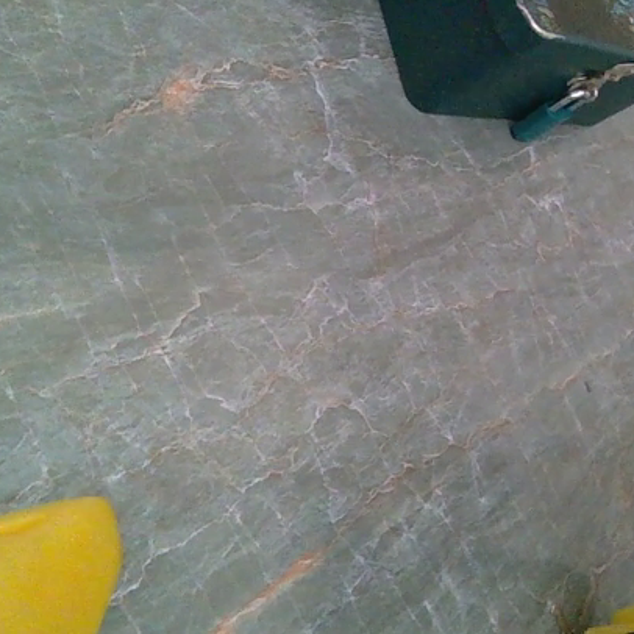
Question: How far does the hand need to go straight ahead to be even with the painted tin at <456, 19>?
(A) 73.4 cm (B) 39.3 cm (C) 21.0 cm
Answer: C

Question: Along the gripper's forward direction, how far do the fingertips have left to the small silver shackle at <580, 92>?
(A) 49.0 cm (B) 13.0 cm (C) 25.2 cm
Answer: C

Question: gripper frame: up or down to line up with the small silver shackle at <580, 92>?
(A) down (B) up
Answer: B

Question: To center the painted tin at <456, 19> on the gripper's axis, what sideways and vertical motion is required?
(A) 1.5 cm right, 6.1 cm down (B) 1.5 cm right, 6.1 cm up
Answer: B

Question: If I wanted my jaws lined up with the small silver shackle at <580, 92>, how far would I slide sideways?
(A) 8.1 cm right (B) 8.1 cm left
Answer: A

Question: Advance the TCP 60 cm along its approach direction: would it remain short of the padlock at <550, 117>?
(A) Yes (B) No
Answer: B

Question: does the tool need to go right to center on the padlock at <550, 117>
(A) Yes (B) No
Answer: A

